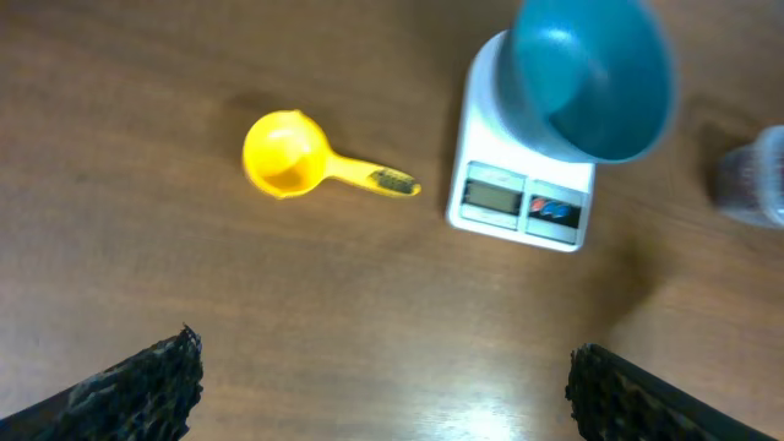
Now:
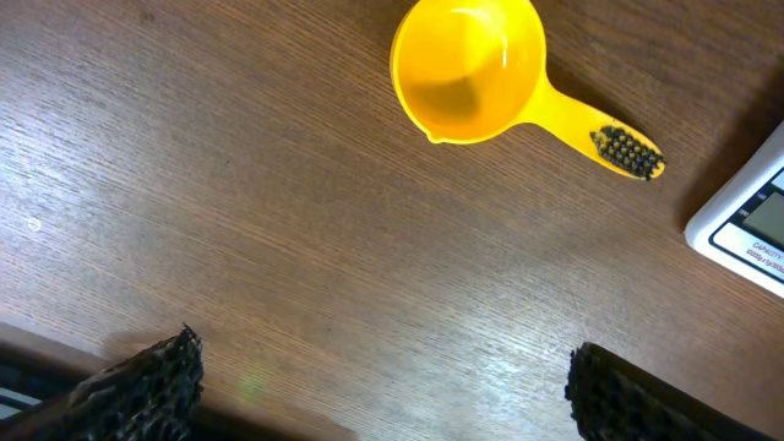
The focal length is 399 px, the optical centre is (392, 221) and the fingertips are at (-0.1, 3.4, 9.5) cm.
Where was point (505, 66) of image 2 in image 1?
[310, 155]
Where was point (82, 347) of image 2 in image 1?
out of view
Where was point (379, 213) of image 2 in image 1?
[263, 263]
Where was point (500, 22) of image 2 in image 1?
[299, 135]
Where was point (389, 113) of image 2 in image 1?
[251, 198]
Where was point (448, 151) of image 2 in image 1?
[293, 209]
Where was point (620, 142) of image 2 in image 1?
[388, 177]
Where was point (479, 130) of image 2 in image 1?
[305, 186]
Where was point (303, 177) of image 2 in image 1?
[205, 253]
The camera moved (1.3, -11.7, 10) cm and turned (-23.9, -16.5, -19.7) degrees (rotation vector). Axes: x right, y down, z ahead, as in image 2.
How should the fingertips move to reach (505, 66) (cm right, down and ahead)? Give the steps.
Same point in image 1: (310, 155)
Lens distortion: small
With the camera's turn undone = (310, 155) rotated by (23.9, 16.5, 19.7) degrees = (486, -46)
Disparity in y = -46 - 66 = -112 px
Pixels from centre = -46 - 221 = -267 px
Depth = (focal length · move down - pixels from centre · move ahead) / disparity = (399 · (-11.7) - (-267) · 10) / (-112) = (-4668.3 - (-2670)) / (-112) = -1998.3 / (-112) = 17.8 cm
Right of the camera = (x - centre x) · depth / focal length = (505 - 392) · 17.8 / 399 = 5.0 cm
Down from the camera = (y - centre y) · depth / focal length = (66 - 221) · 17.8 / 399 = -6.9 cm
From the fingertips = (right, down, depth) - fingertips = (5.0, -6.9, 17.8) - (-0.1, 3.4, 9.5) = (5.1, -10.3, 8.3) cm
Is that point where the fingertips would close? no
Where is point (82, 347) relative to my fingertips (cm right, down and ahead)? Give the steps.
Same point in image 1: out of view, so can't triangulate
Estimated depth ≈ 24.7 cm
Right of the camera ≈ -19.5 cm
Down from the camera ≈ 7.9 cm
From the fingertips = (right, down, depth) - fingertips = (-19.5, 7.9, 24.7) - (-0.1, 3.4, 9.5) = (-19.4, 4.5, 15.2) cm
Is that point where the fingertips would close? no
